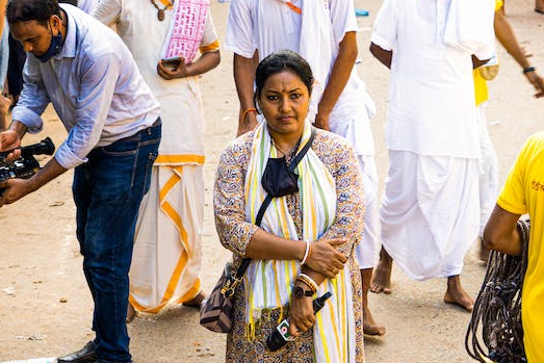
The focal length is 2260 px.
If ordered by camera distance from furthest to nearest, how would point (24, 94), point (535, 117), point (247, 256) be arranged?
point (535, 117) > point (24, 94) > point (247, 256)

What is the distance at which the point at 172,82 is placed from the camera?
11.7 meters

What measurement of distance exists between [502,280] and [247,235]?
96cm

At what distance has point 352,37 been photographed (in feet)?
37.7

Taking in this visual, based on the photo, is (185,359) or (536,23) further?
(536,23)

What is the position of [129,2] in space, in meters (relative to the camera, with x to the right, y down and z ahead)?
(-0.73, -0.92, 11.57)

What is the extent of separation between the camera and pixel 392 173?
1237 cm

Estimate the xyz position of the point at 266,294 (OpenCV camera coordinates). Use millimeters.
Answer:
(-19, 421, 8415)

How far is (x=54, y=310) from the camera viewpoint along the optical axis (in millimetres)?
12530

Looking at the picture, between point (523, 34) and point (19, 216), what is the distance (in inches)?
287

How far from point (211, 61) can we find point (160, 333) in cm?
148

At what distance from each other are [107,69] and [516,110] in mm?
7838

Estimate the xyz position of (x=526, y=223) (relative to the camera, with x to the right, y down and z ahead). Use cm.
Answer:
(93, 15, 822)

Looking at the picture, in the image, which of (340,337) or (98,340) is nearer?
(340,337)

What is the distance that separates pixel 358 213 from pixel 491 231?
2.33ft

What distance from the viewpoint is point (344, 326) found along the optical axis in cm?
858

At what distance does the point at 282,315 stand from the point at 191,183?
370 centimetres

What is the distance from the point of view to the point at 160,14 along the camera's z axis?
11594 millimetres

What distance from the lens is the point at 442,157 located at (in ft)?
39.5

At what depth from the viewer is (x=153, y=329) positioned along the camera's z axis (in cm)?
1224

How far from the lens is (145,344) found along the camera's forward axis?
11.9m

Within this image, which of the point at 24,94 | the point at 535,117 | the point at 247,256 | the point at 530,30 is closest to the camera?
the point at 247,256
